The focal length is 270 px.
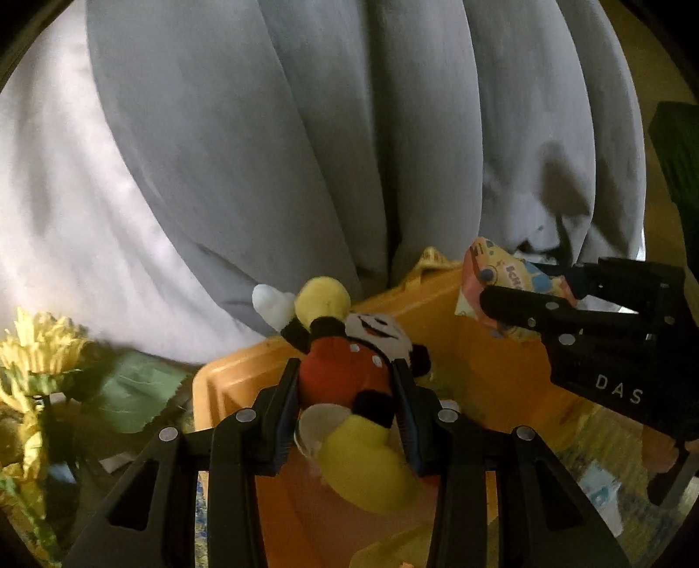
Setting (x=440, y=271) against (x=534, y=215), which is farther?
(x=534, y=215)

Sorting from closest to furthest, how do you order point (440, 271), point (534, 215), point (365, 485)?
point (365, 485) < point (440, 271) < point (534, 215)

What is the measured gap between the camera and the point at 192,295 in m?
0.249

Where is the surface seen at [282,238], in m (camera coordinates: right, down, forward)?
(-0.048, -0.043, 0.193)

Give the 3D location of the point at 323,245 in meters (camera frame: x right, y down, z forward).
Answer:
(-0.019, -0.041, 0.211)

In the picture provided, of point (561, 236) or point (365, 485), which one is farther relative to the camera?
point (561, 236)

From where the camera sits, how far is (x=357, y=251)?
244mm

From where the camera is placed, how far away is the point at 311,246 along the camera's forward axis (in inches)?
8.14

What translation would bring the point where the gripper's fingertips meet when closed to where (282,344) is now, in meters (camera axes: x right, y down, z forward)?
(-0.050, 0.002, 0.075)

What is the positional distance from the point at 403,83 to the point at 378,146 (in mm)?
64

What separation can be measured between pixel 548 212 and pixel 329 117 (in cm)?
35.5

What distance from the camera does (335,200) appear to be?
0.202m

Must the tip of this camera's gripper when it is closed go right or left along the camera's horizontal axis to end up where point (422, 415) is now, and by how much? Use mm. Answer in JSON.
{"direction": "right", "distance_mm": 25}

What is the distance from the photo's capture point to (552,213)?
0.309 metres

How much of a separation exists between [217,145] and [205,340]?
0.191 m

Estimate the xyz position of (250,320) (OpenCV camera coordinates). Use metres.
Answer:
(-0.113, 0.027, 0.301)

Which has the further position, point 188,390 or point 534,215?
point 534,215

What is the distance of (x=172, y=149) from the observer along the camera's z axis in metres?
0.131

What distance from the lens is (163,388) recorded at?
0.173 meters

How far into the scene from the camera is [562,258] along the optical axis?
13.40 inches

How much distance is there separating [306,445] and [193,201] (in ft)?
0.570

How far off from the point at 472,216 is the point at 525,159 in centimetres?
11.4

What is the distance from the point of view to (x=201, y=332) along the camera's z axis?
0.807 feet

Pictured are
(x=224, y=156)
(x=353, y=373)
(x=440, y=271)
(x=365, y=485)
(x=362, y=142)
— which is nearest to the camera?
(x=365, y=485)

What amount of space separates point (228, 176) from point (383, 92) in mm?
147

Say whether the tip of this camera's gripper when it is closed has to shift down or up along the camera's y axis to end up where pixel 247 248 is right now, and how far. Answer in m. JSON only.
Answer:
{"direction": "up", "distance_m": 0.071}

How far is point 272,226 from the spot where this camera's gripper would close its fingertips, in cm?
11.4
